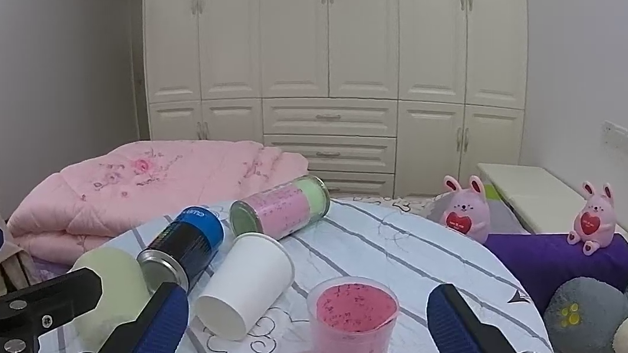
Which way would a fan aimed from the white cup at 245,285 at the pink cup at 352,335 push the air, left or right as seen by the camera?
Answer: Right.
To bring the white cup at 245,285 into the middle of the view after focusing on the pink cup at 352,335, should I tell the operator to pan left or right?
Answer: Left.
